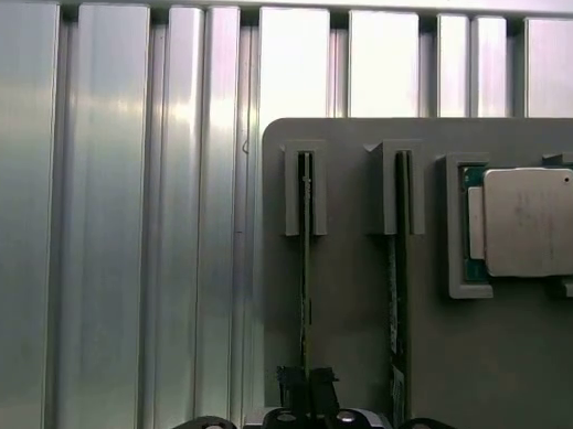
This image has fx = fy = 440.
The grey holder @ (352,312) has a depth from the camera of 0.179m.
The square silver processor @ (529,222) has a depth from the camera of 0.170m.
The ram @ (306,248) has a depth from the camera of 0.162m.
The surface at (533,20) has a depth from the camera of 0.196m.
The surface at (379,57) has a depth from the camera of 0.193m.
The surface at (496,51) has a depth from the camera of 0.195m.
